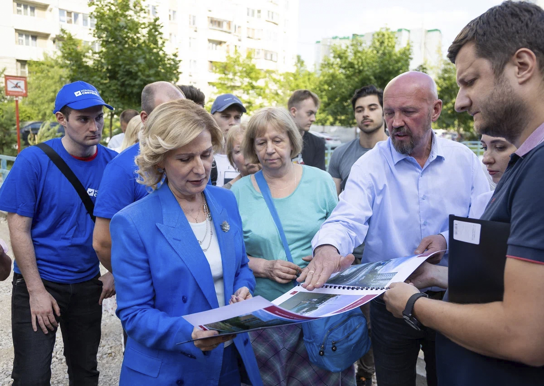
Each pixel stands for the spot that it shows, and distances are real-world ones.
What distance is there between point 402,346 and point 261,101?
1353 inches

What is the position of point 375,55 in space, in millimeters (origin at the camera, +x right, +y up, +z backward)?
(6081, 8113, -27047)

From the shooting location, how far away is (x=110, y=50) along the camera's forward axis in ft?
42.6

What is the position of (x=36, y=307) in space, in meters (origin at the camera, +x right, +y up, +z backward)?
(-1.47, -0.72, -2.86)

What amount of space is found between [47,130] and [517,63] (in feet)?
74.5

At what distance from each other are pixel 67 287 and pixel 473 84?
2.77m

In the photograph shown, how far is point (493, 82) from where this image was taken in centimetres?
138

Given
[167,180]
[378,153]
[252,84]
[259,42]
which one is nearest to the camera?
[167,180]

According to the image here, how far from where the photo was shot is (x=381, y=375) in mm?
2643

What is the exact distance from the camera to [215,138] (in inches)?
94.7

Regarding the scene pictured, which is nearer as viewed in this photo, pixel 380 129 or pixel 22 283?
pixel 22 283

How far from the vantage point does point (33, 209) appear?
2.93m

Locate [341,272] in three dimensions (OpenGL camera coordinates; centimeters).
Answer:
(33, -39, -221)

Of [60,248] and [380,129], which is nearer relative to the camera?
[60,248]

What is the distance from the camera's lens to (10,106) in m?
17.8

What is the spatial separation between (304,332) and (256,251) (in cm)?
65

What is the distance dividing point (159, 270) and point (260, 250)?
40.5 inches

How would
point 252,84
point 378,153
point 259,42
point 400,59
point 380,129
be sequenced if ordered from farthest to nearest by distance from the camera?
point 259,42 > point 252,84 > point 400,59 > point 380,129 > point 378,153

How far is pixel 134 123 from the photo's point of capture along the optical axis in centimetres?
427

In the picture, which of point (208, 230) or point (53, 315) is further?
point (53, 315)

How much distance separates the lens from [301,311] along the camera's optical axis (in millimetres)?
1723

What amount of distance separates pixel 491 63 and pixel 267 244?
1852 mm

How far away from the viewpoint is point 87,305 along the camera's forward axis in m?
3.19
